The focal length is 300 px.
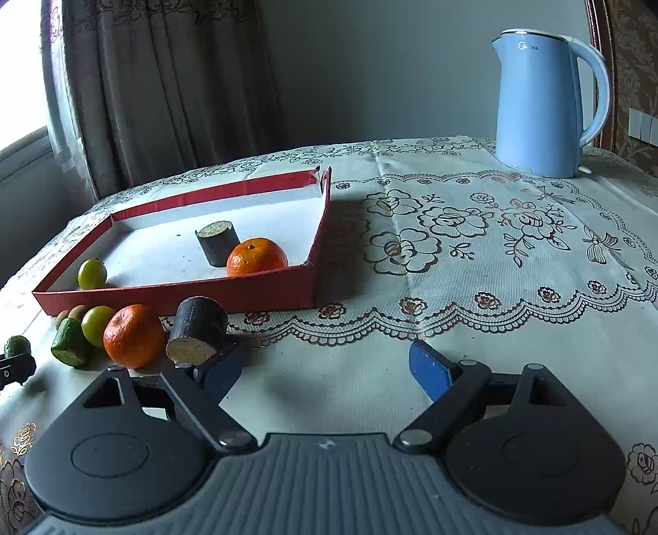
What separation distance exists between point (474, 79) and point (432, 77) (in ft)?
0.485

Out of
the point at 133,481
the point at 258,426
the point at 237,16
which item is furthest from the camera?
the point at 237,16

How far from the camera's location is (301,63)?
1020mm

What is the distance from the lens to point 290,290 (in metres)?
0.192

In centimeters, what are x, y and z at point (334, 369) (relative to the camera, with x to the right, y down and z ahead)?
(0.5, 5.1, 16.0)

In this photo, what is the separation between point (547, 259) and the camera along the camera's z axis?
0.205 m

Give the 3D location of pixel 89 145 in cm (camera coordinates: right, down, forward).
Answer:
(-62.1, -33.7, 58.1)

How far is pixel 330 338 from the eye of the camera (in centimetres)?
17.7

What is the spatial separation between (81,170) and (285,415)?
86.6cm

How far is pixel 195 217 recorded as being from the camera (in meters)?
0.356

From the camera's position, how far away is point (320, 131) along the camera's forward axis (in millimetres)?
1156

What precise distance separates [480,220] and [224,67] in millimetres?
1125

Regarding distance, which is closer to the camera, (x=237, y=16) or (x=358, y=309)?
(x=358, y=309)

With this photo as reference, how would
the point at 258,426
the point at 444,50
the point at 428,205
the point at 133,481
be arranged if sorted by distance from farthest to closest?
the point at 444,50 → the point at 428,205 → the point at 258,426 → the point at 133,481

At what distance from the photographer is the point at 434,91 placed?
34.38 inches

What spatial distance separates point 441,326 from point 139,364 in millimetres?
190

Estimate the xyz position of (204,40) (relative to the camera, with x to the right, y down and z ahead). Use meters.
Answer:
(-0.436, -0.839, 0.804)

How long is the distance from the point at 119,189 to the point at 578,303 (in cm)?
95.3

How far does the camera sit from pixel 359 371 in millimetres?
157

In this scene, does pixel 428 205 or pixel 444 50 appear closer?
pixel 428 205

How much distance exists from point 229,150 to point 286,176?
2.734 feet

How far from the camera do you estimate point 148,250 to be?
0.307 metres
